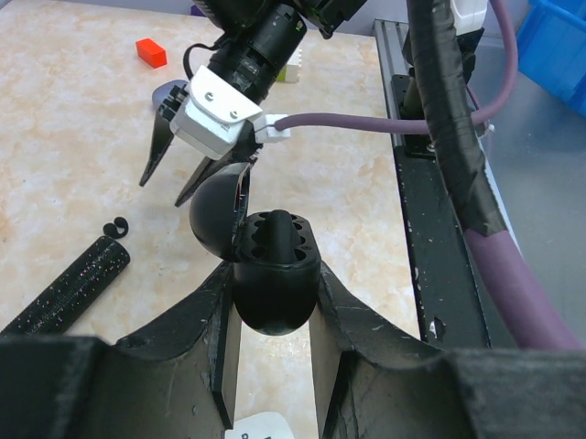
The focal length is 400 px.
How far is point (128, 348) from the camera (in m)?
0.068
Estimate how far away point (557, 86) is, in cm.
65.4
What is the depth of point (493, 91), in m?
0.669
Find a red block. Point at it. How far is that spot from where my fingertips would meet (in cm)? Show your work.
Where the fingertips would meet: pixel (273, 271), depth ≈ 14.9 cm
Red block: pixel (152, 55), depth ≈ 62.9 cm
Forward = object depth − fingertip depth = 62.9 − 14.9 = 48.0 cm
Right of the fingertips ≈ -19.4 cm
Down from the fingertips ≈ -28.2 cm
Distance = √(forward² + right² + down²) = √(48.0² + (-19.4)² + (-28.2)²) = 59.0 cm
